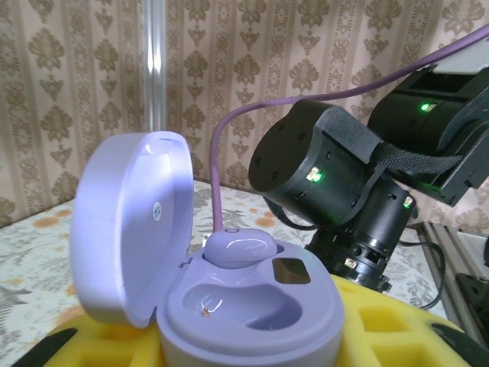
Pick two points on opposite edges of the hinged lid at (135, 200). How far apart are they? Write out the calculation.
True size: about 3.5 cm
Edges: (116, 321), (146, 133)
Apparent size = sqrt((146 - 116)^2 + (321 - 133)^2) = 190 px
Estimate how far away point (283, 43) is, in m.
0.681
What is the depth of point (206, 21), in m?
0.724
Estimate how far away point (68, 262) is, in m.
0.440
